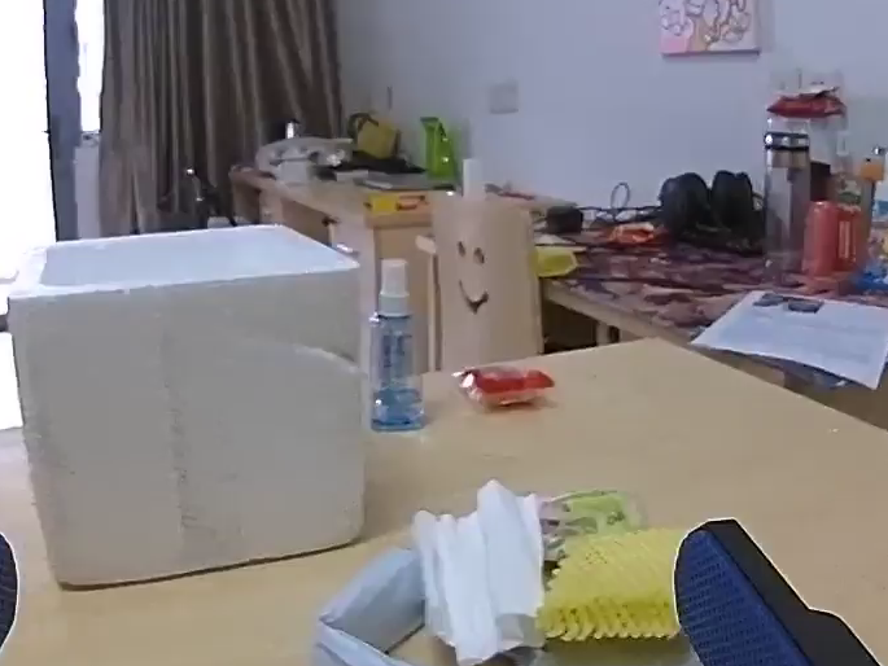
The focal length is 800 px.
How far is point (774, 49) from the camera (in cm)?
126.9
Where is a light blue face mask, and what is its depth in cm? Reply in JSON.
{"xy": [376, 612], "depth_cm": 31.8}
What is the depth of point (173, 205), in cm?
360.6
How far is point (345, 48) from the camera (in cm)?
363.3
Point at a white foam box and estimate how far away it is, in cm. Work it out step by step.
Location: (189, 372)
Edge pixels: (23, 418), (361, 388)
Size in the image = sqrt((361 - 23)^2 + (418 - 388)^2) = 339 px
Physical size: about 17.1 cm
Depth = focal length * physical size / size in the image = 800 * 17.1 / 339 = 40.4 cm
